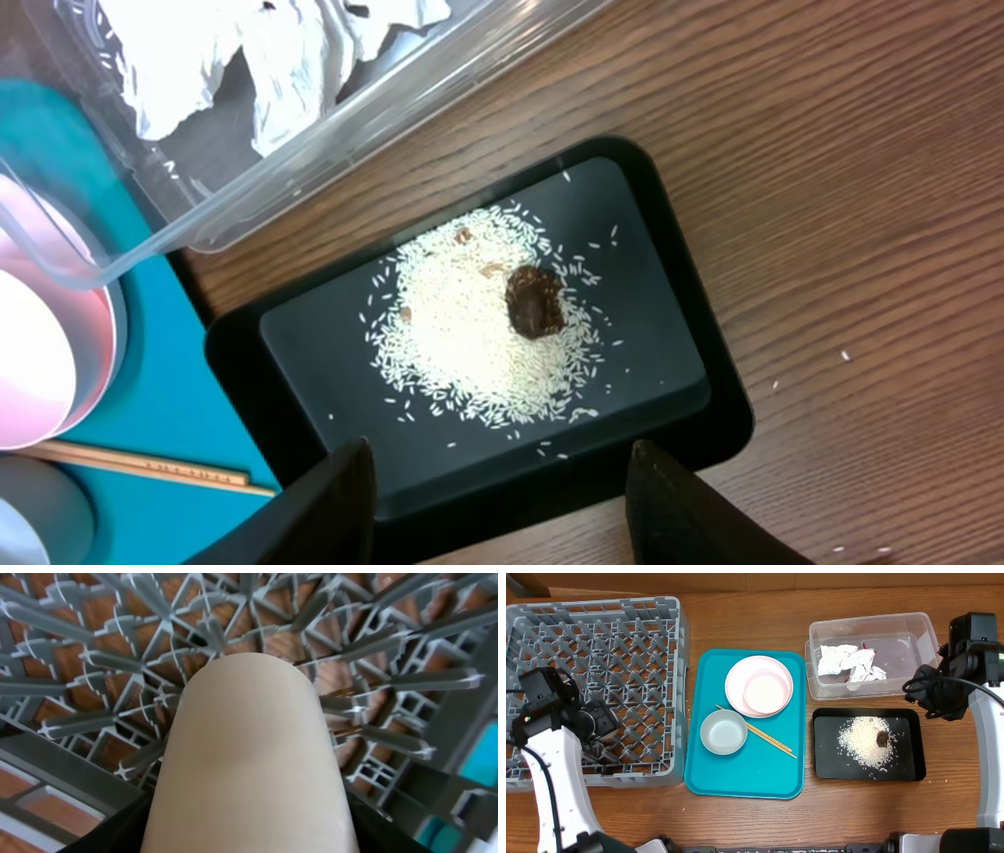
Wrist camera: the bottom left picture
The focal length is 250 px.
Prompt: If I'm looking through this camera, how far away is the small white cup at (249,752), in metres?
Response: 0.073 metres

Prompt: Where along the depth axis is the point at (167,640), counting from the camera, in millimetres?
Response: 223 millimetres

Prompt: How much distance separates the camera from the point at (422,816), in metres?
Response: 0.193 metres

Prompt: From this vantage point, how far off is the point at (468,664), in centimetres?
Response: 22.5 centimetres

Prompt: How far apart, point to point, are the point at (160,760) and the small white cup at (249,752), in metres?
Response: 0.178 metres

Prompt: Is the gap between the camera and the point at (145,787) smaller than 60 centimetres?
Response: Yep

